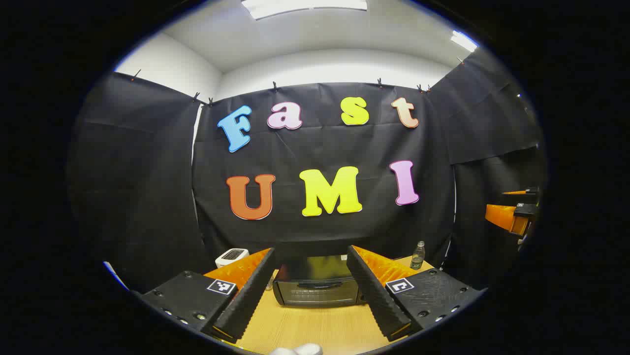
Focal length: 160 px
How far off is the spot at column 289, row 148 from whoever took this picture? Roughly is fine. 0.84 m
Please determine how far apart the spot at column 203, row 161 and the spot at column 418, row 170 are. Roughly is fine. 1.34 m
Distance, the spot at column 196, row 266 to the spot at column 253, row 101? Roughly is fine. 1.28 m
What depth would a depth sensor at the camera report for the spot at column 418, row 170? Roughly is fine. 0.79 m
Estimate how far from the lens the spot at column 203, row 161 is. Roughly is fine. 0.82 m
